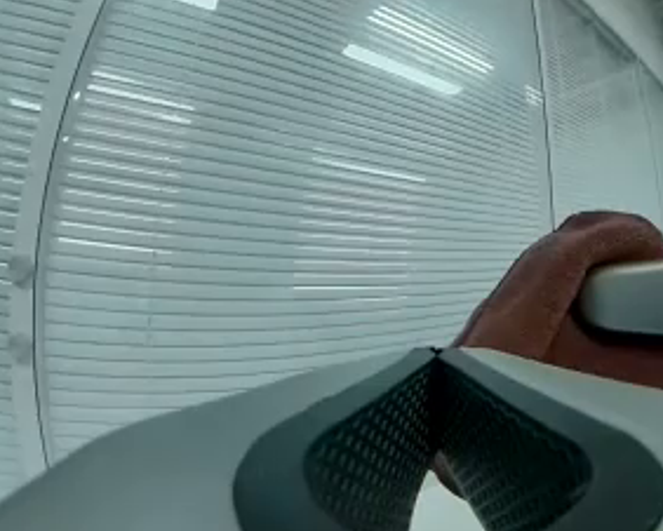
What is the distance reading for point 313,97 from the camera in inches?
23.90

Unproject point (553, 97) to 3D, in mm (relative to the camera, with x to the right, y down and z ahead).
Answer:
(696, -531, 893)

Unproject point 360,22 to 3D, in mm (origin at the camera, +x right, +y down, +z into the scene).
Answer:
(34, -496, 629)

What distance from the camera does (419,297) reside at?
2.345 ft

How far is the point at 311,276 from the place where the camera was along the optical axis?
0.628 m

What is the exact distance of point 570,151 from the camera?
0.927 metres

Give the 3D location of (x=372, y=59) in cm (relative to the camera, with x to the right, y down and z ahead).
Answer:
(6.5, -41.4, 64.4)

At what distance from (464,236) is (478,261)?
0.249 feet

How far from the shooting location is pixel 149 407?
54.1 cm

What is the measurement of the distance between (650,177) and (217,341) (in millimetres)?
1957

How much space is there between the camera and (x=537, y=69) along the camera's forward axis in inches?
33.66

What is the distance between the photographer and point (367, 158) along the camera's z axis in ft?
2.146

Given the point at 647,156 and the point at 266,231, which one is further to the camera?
the point at 647,156

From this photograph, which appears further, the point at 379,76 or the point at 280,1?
the point at 379,76

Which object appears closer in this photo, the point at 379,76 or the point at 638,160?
the point at 379,76

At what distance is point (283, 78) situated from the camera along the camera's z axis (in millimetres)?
584

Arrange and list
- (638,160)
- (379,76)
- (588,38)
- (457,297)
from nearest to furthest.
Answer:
(379,76) < (457,297) < (588,38) < (638,160)

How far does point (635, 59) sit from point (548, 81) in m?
1.270

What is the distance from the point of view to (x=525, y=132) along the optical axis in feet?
2.738

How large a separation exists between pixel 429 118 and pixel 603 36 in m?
1.358

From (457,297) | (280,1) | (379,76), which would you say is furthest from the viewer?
(457,297)

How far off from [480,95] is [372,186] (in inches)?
16.26

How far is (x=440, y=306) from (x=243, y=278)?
399mm
